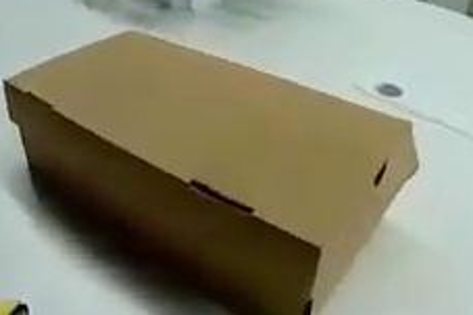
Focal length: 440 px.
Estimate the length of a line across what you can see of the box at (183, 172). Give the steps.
Physical size ≈ 16.8 cm
Edges: (138, 250), (246, 67)
Size in the image = √((246 − 138)² + (250 − 67)²) = 212 px
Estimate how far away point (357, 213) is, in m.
0.230
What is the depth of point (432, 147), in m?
0.456
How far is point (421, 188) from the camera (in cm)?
39.0
